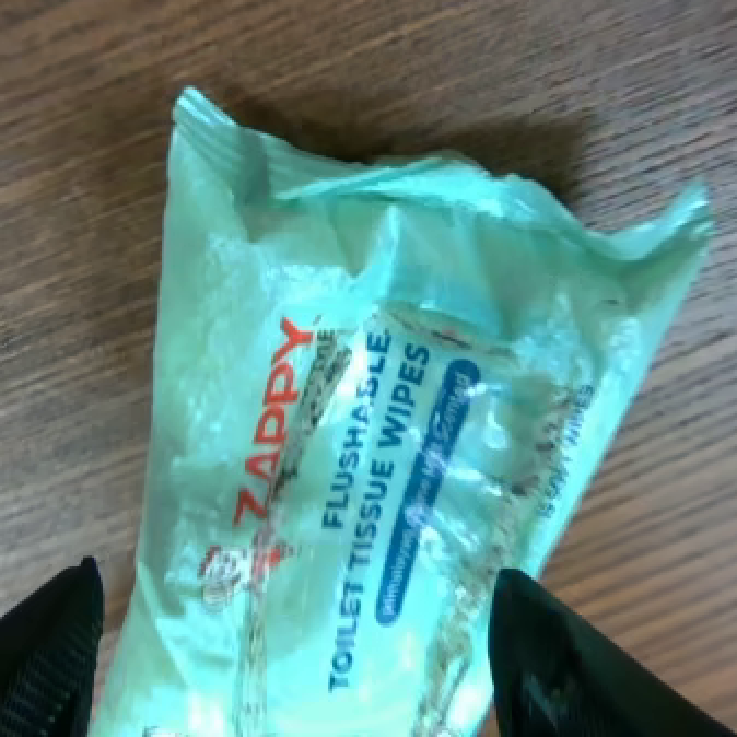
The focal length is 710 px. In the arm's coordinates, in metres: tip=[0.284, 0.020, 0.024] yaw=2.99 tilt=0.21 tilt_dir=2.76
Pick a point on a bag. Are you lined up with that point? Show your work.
Bag: at (412, 329)
Where the gripper would land: (286, 573)
Error right in the image ≈ 0.018 m
Error up in the image ≈ 0.033 m
Image right, in the arm's axes = (cos(yaw), sin(yaw)) = (cos(2.99), sin(2.99)) = (-0.989, 0.151)
Image up, in the arm's axes = (-sin(yaw), cos(yaw)) = (-0.151, -0.989)
Move = error right × image right + error up × image up = 0.018 × (-0.989, 0.151) + 0.033 × (-0.151, -0.989) = (-0.023, -0.030) m
Goal = tip + move = (0.284, 0.020) + (-0.023, -0.030) = (0.261, -0.010) m
Length of the move = √((-0.023)² + (-0.030)²) = 0.038 m
Lined up (within 0.02 m)? 0.038 ≥ 0.02, so no
